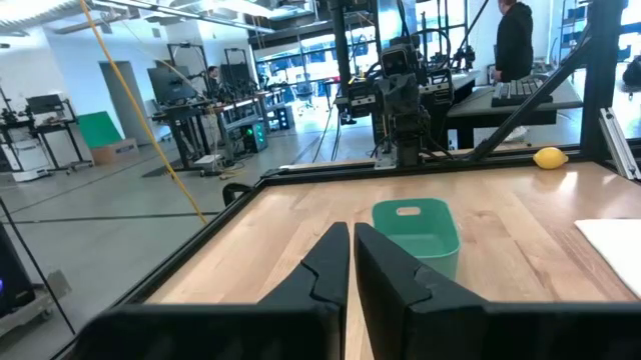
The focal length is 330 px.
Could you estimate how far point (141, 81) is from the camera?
17.825 ft

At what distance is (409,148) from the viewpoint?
740 millimetres

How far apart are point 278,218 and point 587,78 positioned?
64.8 cm

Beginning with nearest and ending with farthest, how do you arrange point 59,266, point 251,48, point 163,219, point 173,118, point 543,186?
point 543,186
point 59,266
point 163,219
point 173,118
point 251,48

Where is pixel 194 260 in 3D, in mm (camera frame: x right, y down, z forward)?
(-207, 125, 521)

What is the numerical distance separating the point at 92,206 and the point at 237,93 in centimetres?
243.9

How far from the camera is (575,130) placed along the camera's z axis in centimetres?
90.3

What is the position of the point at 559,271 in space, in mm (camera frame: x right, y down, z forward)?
(267, 100, 363)

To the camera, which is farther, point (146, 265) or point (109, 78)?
point (109, 78)

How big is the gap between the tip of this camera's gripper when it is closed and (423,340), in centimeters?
5.7

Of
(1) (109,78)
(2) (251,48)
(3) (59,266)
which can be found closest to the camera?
(3) (59,266)

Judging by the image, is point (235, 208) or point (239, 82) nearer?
point (235, 208)

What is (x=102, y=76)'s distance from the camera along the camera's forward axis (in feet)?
18.925

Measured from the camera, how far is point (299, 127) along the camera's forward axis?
5.663 meters

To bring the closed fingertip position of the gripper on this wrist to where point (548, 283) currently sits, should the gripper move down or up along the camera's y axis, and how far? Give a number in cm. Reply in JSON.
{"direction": "down", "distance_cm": 8.9}

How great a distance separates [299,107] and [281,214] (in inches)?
202.49

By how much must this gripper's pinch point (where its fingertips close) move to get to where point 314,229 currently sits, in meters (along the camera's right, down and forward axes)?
(-0.024, 0.061, 0.451)

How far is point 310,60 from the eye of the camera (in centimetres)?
517.1

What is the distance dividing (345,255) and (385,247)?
1.1 cm

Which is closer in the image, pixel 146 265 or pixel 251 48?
pixel 146 265

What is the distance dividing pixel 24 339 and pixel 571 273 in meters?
2.347

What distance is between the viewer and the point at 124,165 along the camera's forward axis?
560.3 cm

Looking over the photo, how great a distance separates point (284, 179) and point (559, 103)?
2.566 feet

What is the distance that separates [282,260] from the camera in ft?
1.576

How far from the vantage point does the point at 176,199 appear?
355.6cm

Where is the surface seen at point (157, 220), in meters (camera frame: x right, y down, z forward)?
(-1.544, 0.347, 3.015)

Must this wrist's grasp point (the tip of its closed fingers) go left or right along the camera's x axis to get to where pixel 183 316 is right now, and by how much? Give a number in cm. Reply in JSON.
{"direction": "left", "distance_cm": 2.5}
